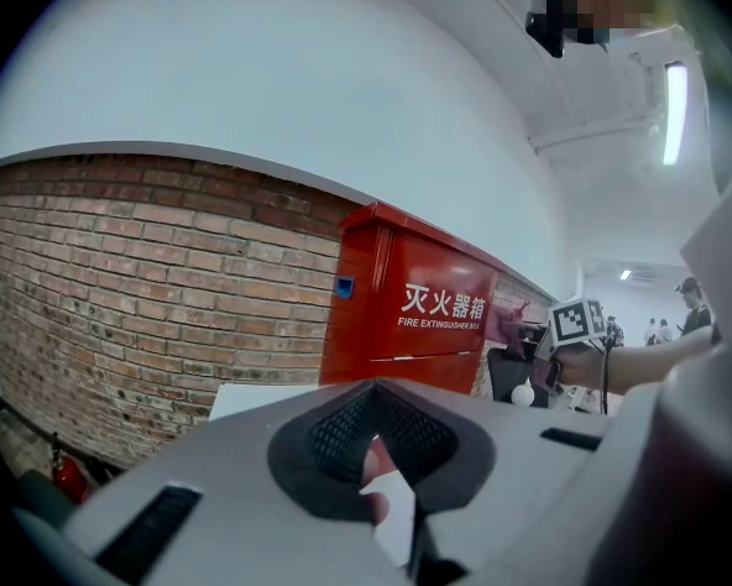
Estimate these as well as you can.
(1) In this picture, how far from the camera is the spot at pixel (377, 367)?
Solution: It's roughly 27.3 centimeters from the lens.
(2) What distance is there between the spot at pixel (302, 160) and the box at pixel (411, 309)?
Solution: Approximately 47.4 centimeters.
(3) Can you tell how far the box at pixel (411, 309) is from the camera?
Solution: The depth is 28.4 centimeters.
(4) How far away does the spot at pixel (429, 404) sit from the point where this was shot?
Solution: About 7.7 centimeters.
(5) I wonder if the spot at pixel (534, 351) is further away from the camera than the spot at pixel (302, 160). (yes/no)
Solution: No.
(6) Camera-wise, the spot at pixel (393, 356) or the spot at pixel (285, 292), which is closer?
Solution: The spot at pixel (393, 356) is the nearer one.
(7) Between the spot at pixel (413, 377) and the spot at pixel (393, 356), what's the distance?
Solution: Somewhere around 6.8 centimeters.
